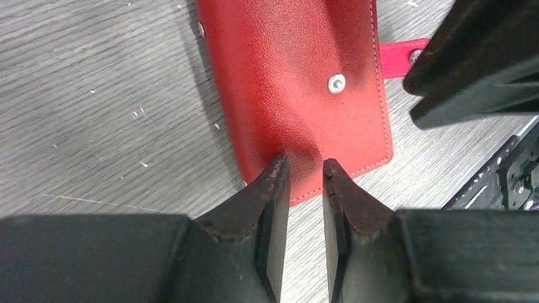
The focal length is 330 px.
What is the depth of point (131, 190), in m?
0.138
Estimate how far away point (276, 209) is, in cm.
9.6
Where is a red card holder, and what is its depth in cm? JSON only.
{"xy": [288, 16], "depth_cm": 12.9}
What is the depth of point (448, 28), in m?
0.106
